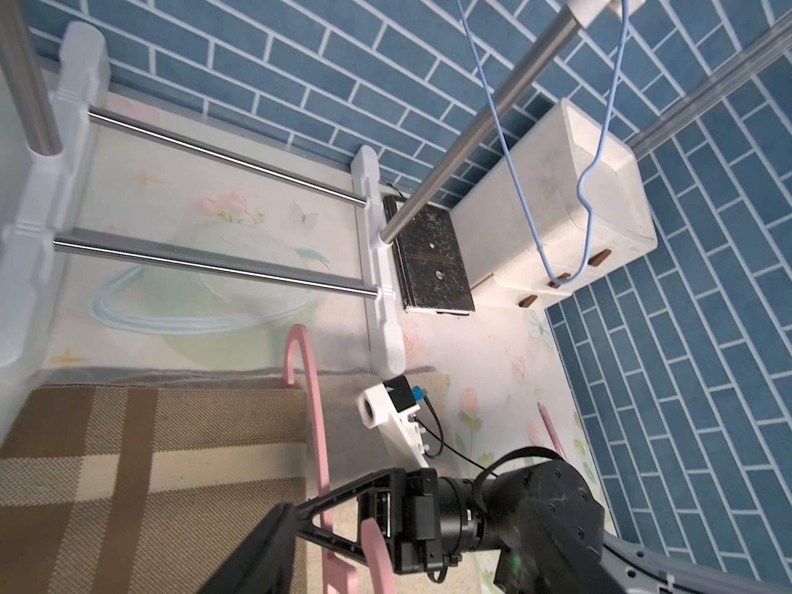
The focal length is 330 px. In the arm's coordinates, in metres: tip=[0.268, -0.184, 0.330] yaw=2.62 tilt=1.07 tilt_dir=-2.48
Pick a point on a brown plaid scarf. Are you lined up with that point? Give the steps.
Brown plaid scarf: pixel (123, 463)
Going straight down, the gripper lands at: (231, 505)
Gap right in the picture ≈ -0.091 m
Gap up in the picture ≈ 0.030 m
Picture right, in the arm's axes = (cos(yaw), sin(yaw)) = (cos(2.62), sin(2.62)) = (-0.867, 0.498)
Picture up, in the arm's axes = (-sin(yaw), cos(yaw)) = (-0.498, -0.867)
Move = gap right × picture right + gap up × picture up = -0.091 × (-0.867, 0.498) + 0.030 × (-0.498, -0.867) = (0.064, -0.071) m
Target = tip + move = (0.268, -0.184) + (0.064, -0.071) = (0.332, -0.255) m
Length of the move = √(0.064² + (-0.071)²) = 0.096 m
Lined up (within 0.02 m)? 0.096 ≥ 0.02, so no
